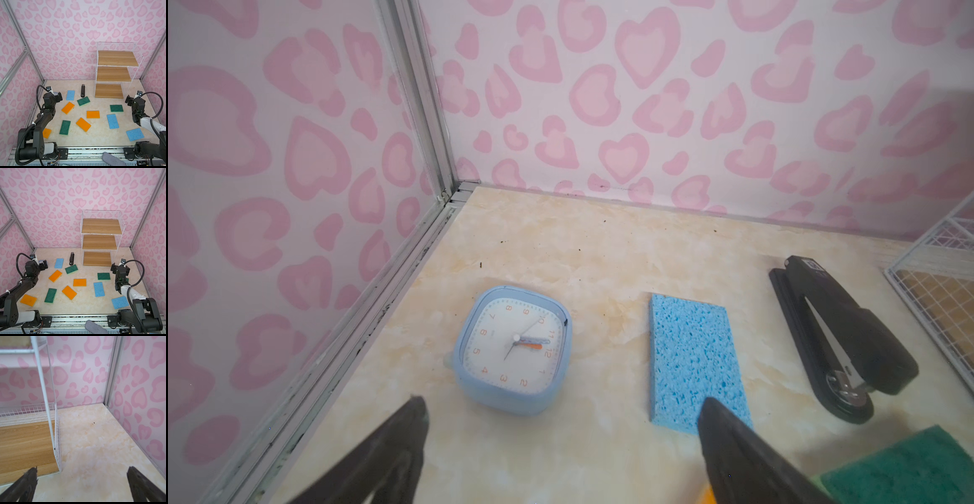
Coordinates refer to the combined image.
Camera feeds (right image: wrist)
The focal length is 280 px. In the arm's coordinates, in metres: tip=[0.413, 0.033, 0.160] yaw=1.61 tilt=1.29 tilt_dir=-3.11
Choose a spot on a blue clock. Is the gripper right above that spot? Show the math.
Blue clock: pixel (515, 349)
Going straight down, the gripper lands at: (550, 500)
Offset right in the picture ≈ -0.032 m
Offset up in the picture ≈ 0.086 m
Picture right, in the arm's axes = (cos(yaw), sin(yaw)) = (cos(1.61), sin(1.61)) = (-0.039, 0.999)
Picture up, in the arm's axes = (-sin(yaw), cos(yaw)) = (-0.999, -0.039)
Move = offset right × picture right + offset up × picture up = -0.032 × (-0.039, 0.999) + 0.086 × (-0.999, -0.039) = (-0.085, -0.035) m
Target = tip + move = (0.413, 0.033) + (-0.085, -0.035) = (0.328, -0.002) m
Length of the move = √((-0.085)² + (-0.035)²) = 0.092 m
Lined up (within 0.02 m)? 0.092 ≥ 0.02, so no
